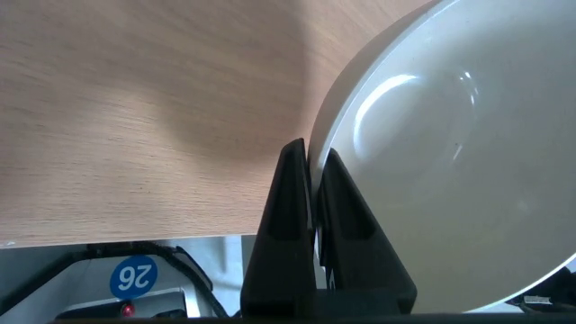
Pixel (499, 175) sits 15 cm from the camera.
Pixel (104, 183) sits 12 cm from the camera.
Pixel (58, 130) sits 11 cm from the camera.
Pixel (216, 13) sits 14 cm from the camera.
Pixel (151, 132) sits 13 cm from the camera.
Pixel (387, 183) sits 15 cm from the camera.
